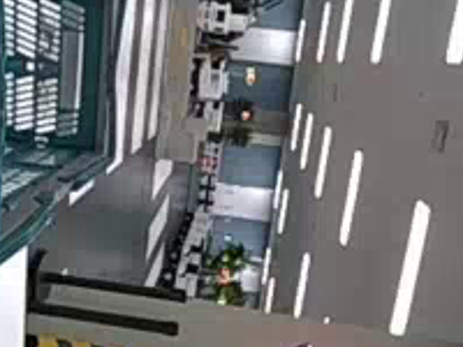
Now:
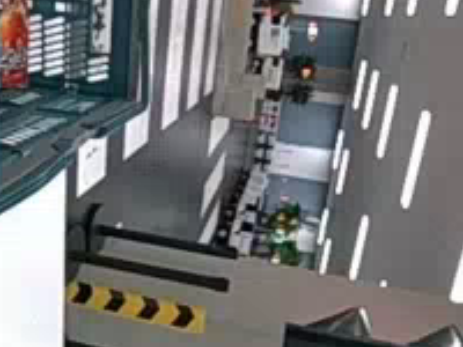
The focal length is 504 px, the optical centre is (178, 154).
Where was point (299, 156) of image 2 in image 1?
[241, 196]
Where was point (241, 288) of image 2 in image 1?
[190, 331]
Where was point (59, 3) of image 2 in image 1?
[29, 63]
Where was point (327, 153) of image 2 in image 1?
[268, 193]
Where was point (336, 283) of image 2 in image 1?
[281, 321]
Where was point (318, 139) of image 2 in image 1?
[258, 180]
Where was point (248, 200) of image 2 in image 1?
[193, 241]
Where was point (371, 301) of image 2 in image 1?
[316, 338]
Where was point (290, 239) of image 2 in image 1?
[235, 279]
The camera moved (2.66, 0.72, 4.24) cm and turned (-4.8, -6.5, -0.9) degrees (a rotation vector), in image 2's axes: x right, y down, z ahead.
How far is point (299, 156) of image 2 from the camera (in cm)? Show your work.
In image 1: (241, 196)
Lens distortion: small
Corrected for the turn = (241, 196) rotated by (4.8, 6.5, 0.9) degrees = (300, 156)
Shift in x = 300 - 299 = 1 px, too small to triangulate
Depth by eye ~ 1363.3 cm
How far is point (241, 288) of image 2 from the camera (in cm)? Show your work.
In image 1: (190, 331)
Lens distortion: small
Corrected for the turn = (190, 331) rotated by (4.8, 6.5, 0.9) degrees = (244, 287)
Shift in x = 244 - 241 = 3 px, too small to triangulate
Depth by eye ~ 295.3 cm
